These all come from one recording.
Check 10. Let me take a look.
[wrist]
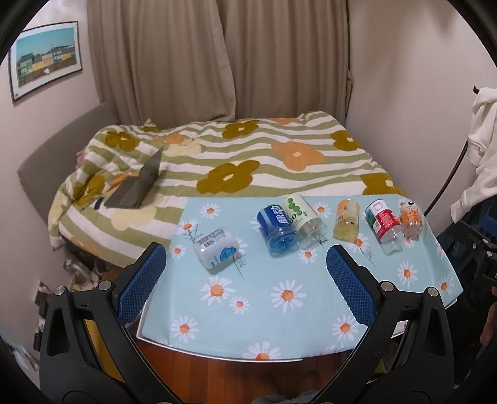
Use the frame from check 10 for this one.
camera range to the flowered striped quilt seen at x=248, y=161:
940mm
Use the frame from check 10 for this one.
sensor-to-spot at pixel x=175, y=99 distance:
1397mm
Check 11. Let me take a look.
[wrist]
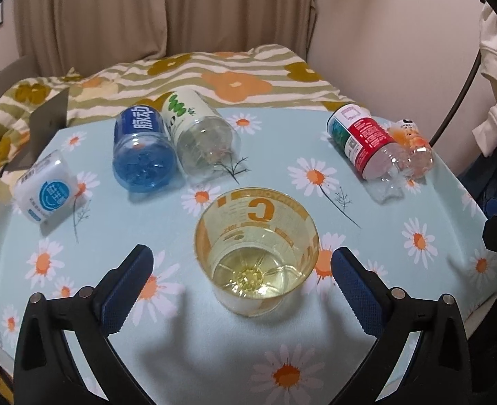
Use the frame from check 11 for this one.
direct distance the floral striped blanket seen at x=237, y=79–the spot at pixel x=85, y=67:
1260mm
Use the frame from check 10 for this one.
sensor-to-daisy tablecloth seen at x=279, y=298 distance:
306mm
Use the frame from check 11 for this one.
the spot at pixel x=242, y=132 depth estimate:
273mm
